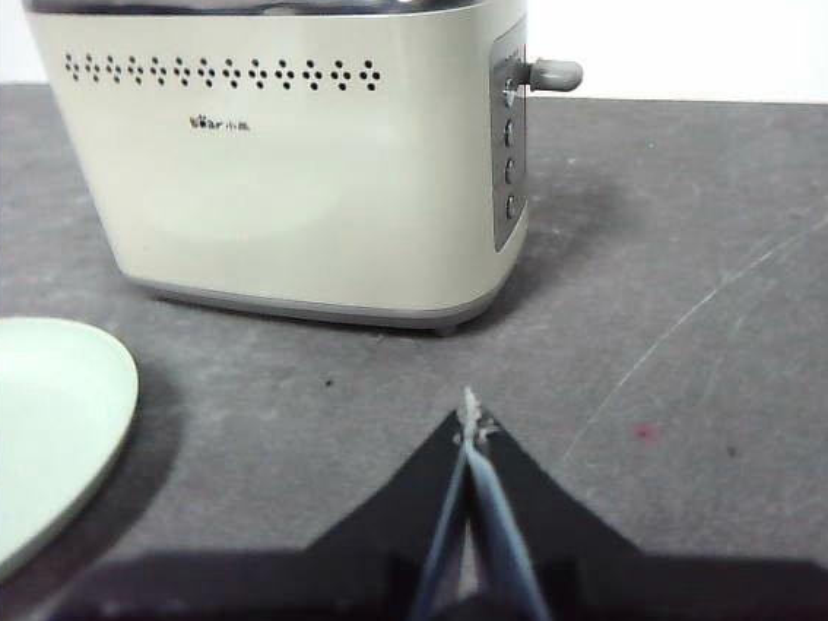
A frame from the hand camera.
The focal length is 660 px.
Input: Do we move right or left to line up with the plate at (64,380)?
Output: Left.
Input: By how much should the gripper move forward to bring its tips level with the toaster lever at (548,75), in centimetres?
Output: 25.8 cm.
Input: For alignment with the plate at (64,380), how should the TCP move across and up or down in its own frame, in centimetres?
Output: Left by 20.4 cm; down by 8.7 cm.
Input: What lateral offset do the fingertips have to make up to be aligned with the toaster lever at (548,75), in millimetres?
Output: Right by 43 mm.
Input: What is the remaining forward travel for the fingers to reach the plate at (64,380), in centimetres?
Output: 18.2 cm.
